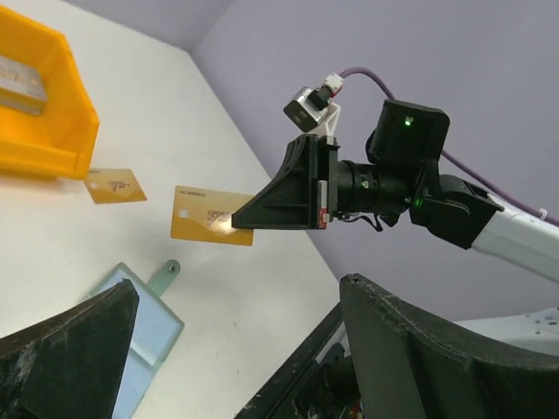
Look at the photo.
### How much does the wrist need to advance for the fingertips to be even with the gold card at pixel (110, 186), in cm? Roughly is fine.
27 centimeters ahead.

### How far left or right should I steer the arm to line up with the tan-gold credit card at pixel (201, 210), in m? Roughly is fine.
Looks like 0.05 meters left.

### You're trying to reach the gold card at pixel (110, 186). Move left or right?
Left, I think.

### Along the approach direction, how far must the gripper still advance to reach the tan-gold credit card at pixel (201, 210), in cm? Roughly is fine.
18 centimeters ahead.

